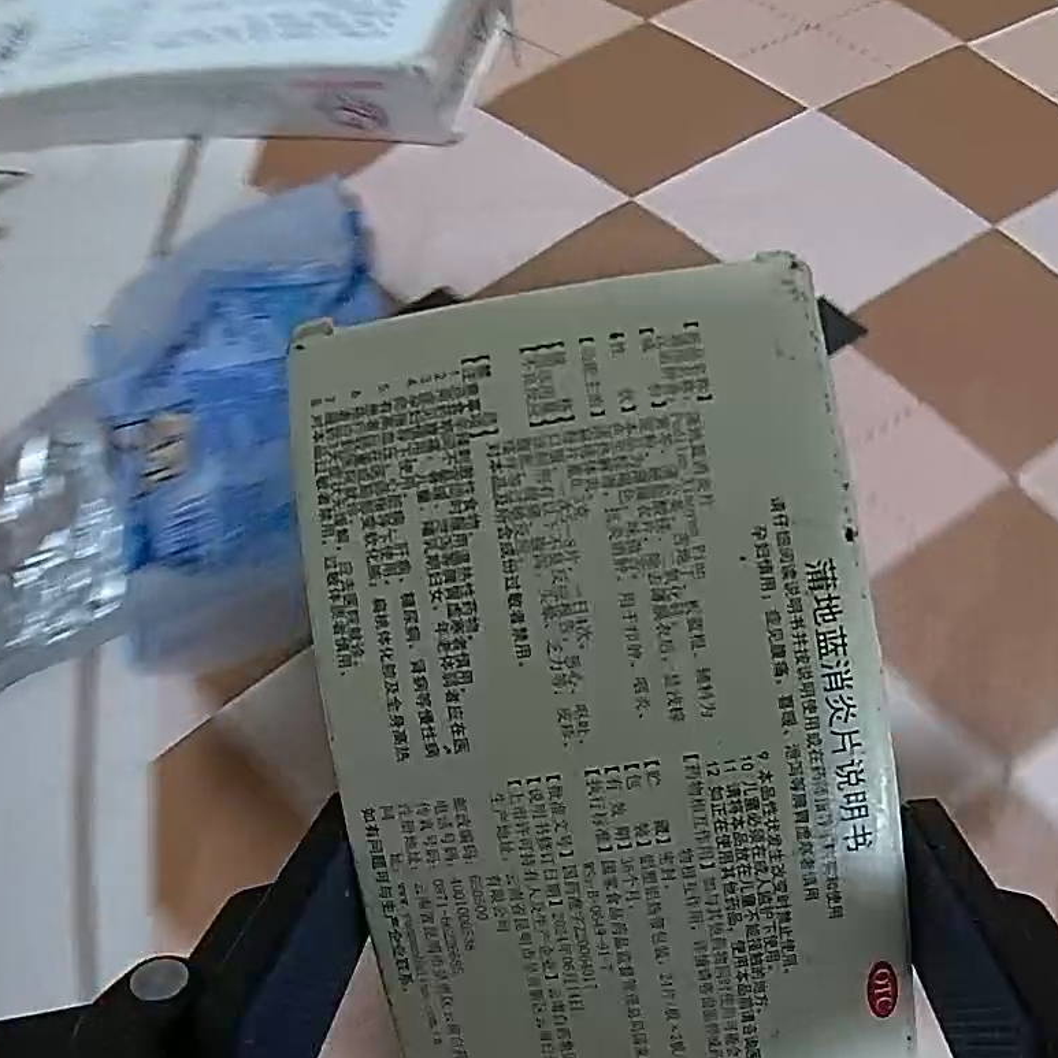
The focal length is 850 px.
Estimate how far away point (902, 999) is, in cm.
10.8
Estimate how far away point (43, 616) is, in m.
0.165
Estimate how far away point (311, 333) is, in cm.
11.5
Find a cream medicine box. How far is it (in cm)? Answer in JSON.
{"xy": [597, 650], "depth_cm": 11.1}
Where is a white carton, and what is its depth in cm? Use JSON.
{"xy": [362, 39], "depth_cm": 15.5}
